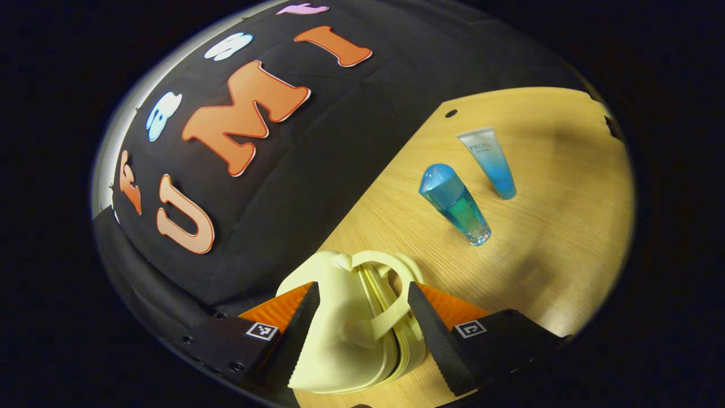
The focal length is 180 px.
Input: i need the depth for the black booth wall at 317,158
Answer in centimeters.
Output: Around 50.8 cm.
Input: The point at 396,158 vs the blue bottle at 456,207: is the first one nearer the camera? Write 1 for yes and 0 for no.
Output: 0
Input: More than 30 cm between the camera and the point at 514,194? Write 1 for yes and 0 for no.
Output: 0
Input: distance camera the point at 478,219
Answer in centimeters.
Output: Around 16.9 cm.
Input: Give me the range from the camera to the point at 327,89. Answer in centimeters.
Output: Around 43.2 cm.
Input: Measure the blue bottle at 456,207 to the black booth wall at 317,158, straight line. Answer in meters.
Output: Around 0.447 m.
